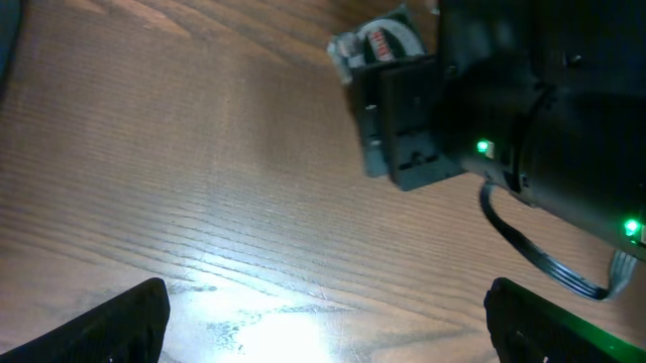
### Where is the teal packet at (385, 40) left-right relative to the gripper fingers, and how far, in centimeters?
Estimate: 4 cm to the right.

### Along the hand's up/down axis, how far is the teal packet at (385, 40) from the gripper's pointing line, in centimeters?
Roughly 6 cm up.

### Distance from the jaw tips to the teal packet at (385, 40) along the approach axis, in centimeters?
The teal packet at (385, 40) is 19 cm ahead.

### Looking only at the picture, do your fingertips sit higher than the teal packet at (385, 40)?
No.

